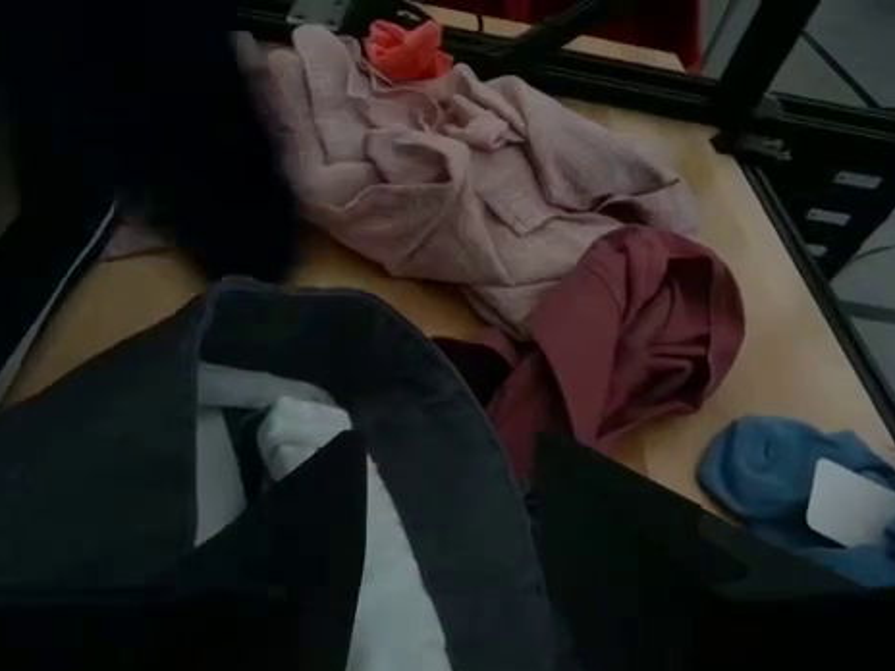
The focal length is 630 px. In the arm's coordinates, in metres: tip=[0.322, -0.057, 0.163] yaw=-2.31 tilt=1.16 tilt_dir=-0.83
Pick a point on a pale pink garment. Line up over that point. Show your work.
Pale pink garment: pixel (465, 182)
Going straight down, the gripper lands at: (386, 625)
Error right in the image ≈ 0.048 m
Error up in the image ≈ 0.268 m
Image right, in the arm's axes = (cos(yaw), sin(yaw)) = (cos(-2.31), sin(-2.31)) = (-0.674, -0.739)
Image up, in the arm's axes = (-sin(yaw), cos(yaw)) = (0.739, -0.674)
Move = error right × image right + error up × image up = 0.048 × (-0.674, -0.739) + 0.268 × (0.739, -0.674) = (0.166, -0.216) m
Target = tip + move = (0.322, -0.057) + (0.166, -0.216) = (0.488, -0.273) m
Length of the move = √(0.166² + (-0.216)²) = 0.272 m
Lined up before moving (within 0.02 m)? 0.272 ≥ 0.02, so no
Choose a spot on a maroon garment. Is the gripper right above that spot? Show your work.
Maroon garment: pixel (625, 357)
Going straight down, the gripper lands at: (386, 625)
Error right in the image ≈ 0.128 m
Error up in the image ≈ 0.160 m
Image right, in the arm's axes = (cos(yaw), sin(yaw)) = (cos(-2.31), sin(-2.31)) = (-0.674, -0.739)
Image up, in the arm's axes = (-sin(yaw), cos(yaw)) = (0.739, -0.674)
Move = error right × image right + error up × image up = 0.128 × (-0.674, -0.739) + 0.160 × (0.739, -0.674) = (0.032, -0.202) m
Target = tip + move = (0.322, -0.057) + (0.032, -0.202) = (0.354, -0.259) m
Length of the move = √(0.032² + (-0.202)²) = 0.205 m
Lined up (within 0.02 m)? 0.205 ≥ 0.02, so no
